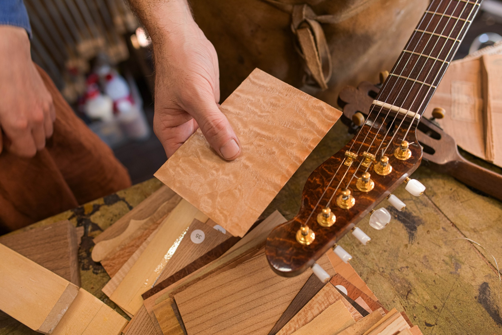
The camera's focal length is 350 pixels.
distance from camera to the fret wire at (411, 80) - 0.34 m
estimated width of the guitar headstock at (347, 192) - 0.07 m
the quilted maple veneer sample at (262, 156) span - 0.13 m
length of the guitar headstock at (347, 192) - 0.17 m
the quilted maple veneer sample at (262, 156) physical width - 0.08 m
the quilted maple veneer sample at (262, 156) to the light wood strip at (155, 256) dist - 0.15 m
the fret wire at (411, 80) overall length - 0.05 m
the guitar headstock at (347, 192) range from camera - 0.27 m
